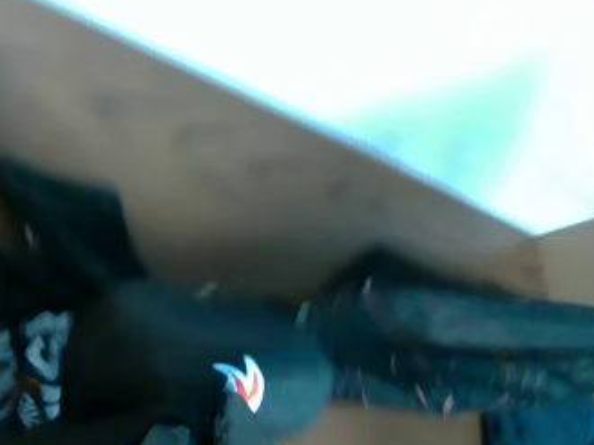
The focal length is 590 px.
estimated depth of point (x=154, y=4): 23.0 inches.
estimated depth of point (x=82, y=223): 19.1 inches.
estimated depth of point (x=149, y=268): 21.1 inches.
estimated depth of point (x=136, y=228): 21.3 inches.
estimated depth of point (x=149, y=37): 24.6 inches.
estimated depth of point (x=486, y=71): 28.3 inches.
